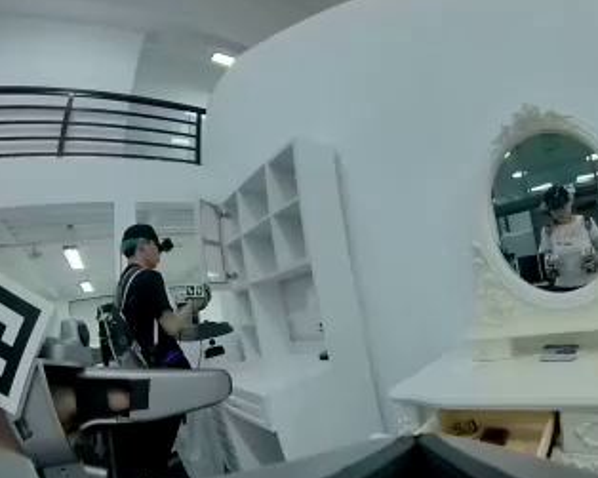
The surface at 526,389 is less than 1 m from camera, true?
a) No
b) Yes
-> b) Yes
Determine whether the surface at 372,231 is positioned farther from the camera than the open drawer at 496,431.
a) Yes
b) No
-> a) Yes
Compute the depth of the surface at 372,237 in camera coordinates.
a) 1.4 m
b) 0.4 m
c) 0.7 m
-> a) 1.4 m
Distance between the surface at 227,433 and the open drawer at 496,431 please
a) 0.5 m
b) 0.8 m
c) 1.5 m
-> c) 1.5 m
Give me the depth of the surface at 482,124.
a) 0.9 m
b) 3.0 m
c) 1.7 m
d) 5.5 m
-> a) 0.9 m
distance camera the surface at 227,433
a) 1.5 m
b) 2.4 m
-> a) 1.5 m
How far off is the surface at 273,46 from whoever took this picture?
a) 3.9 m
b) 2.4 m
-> b) 2.4 m
